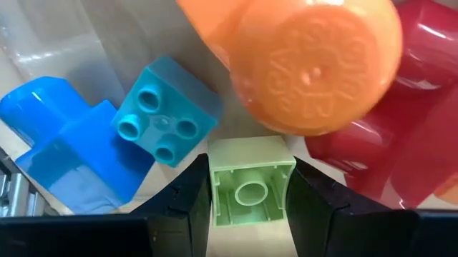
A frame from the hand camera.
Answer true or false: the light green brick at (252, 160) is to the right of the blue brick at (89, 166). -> True.
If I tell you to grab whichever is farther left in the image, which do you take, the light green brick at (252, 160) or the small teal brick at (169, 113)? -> The small teal brick.
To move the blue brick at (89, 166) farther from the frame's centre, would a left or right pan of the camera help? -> Right.
